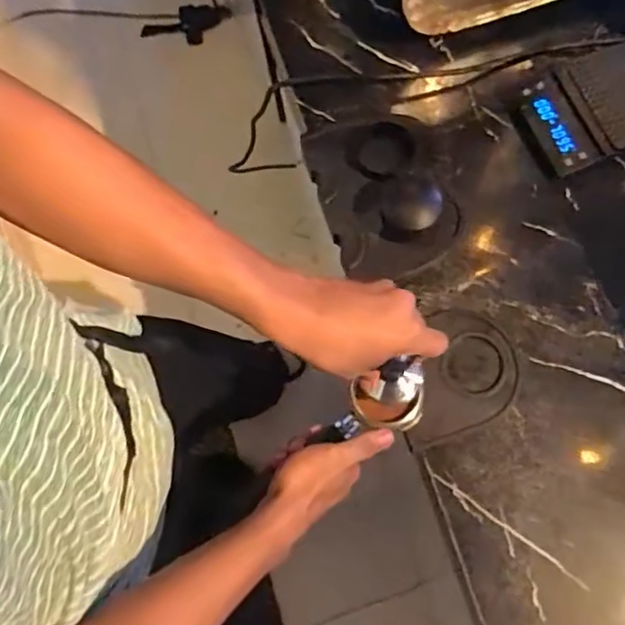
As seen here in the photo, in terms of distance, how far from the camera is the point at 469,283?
2.093ft

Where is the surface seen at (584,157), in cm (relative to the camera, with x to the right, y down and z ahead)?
(31.6, -18.0, 65.1)

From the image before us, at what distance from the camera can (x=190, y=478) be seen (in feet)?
4.277

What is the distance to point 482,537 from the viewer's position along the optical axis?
567mm

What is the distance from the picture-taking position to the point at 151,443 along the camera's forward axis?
0.519m

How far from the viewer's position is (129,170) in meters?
0.393

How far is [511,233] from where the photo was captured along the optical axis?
2.148ft

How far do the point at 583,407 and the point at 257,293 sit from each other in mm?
374

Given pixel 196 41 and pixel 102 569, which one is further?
pixel 196 41

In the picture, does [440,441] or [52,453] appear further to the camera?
[440,441]

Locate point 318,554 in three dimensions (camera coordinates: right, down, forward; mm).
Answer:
(25, 615, 1548)

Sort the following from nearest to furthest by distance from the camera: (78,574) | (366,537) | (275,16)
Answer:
(78,574) → (275,16) → (366,537)

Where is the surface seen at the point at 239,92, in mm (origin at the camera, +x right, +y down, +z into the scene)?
(-234, -740, 1997)

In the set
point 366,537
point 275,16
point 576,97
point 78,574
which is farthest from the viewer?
point 366,537

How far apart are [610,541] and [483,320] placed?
0.808 feet

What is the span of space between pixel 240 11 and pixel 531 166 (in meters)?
1.555

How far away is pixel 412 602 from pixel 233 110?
159.6 cm

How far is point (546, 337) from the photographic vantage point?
2.009ft

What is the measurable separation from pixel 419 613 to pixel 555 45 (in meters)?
1.216

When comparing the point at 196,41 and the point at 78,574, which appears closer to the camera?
the point at 78,574

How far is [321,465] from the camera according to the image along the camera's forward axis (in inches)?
20.04

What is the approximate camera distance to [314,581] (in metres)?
1.520

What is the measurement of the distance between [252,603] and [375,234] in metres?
1.070
